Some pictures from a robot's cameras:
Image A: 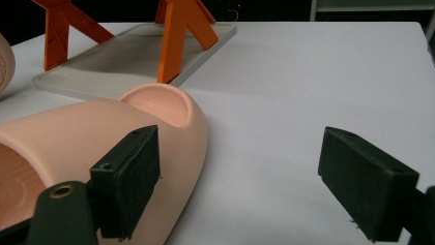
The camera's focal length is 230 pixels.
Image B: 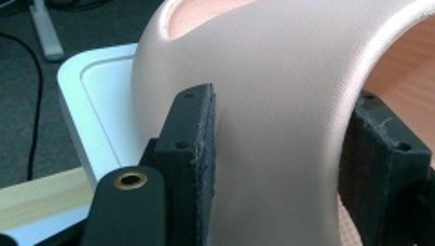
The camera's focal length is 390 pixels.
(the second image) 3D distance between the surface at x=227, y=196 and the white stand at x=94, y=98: 9.5 centimeters
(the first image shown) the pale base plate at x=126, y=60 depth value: 34.6 centimeters
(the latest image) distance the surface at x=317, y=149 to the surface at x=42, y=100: 147.2 centimeters
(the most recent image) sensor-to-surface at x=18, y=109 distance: 135.4 centimeters
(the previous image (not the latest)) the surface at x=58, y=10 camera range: 34.6 centimeters
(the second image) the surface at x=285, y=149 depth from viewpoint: 7.9 centimeters
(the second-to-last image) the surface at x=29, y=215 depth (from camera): 13.9 centimeters
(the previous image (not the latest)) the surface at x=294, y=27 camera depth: 38.0 centimeters
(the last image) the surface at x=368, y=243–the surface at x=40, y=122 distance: 139.0 centimeters
